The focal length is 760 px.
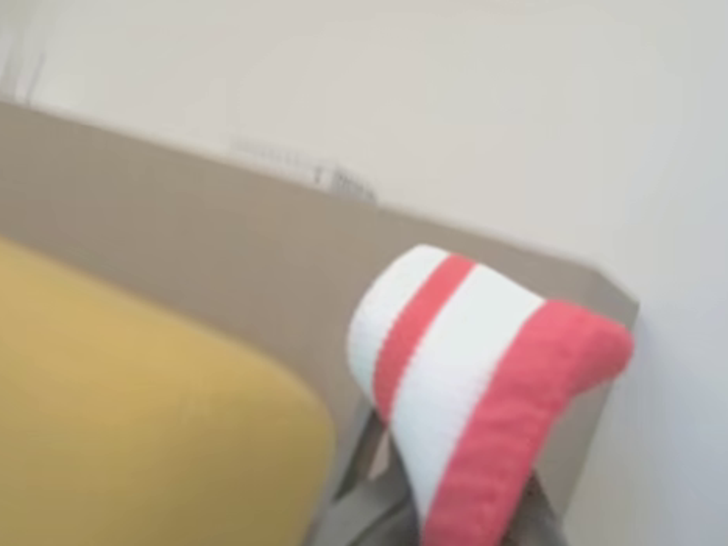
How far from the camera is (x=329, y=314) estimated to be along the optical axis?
34.90 inches

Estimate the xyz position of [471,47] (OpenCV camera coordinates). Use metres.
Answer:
(0.172, -0.358, 1.222)

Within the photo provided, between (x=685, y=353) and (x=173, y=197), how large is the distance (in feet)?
2.331

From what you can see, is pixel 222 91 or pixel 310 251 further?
pixel 222 91

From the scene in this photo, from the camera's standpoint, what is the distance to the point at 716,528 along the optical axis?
90.3 cm

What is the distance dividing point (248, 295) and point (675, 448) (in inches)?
22.83

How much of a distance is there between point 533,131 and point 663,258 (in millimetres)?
275

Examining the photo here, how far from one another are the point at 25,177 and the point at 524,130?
740mm

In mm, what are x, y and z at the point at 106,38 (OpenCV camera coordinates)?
(-506, -464, 1572)

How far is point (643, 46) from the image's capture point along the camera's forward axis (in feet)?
3.619

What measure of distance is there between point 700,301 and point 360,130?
60.3cm

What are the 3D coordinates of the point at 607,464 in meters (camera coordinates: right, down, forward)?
(0.320, 0.251, 0.966)

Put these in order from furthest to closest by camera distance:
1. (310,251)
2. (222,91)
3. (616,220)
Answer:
(222,91), (616,220), (310,251)

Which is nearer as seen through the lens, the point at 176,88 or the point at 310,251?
the point at 310,251

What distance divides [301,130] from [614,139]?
527mm

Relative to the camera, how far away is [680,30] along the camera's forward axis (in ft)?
3.555

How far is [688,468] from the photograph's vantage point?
3.058ft

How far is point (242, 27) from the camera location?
142.8 cm

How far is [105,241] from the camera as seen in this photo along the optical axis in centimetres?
105.7

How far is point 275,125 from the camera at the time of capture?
4.441ft

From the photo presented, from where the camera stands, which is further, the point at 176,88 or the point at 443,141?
the point at 176,88

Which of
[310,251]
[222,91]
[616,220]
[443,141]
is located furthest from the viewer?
[222,91]

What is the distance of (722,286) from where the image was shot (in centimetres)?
98.8
